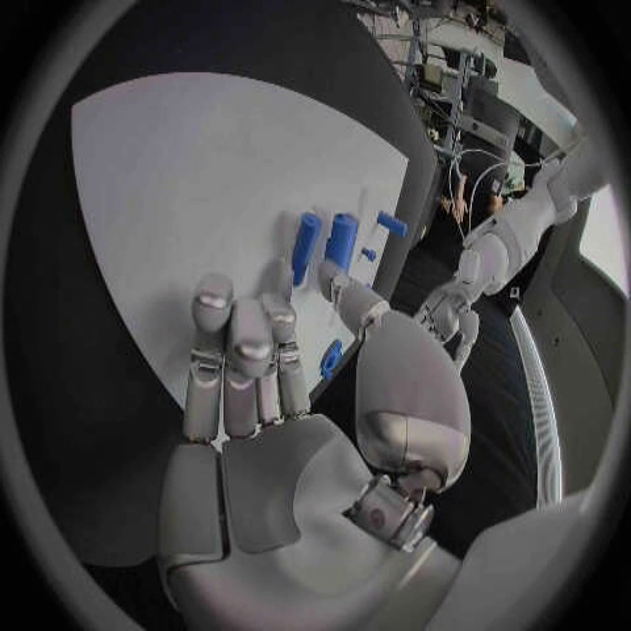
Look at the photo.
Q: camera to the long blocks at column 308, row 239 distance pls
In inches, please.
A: Estimated at 4.7 in.
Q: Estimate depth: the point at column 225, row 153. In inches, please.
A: It's about 2.8 in away.
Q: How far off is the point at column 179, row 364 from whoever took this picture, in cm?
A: That's 10.4 cm.
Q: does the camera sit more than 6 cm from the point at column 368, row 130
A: yes
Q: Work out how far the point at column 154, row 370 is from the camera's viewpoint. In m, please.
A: The point at column 154, row 370 sits about 0.088 m away.
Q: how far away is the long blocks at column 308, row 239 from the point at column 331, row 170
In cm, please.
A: The distance is about 6.1 cm.
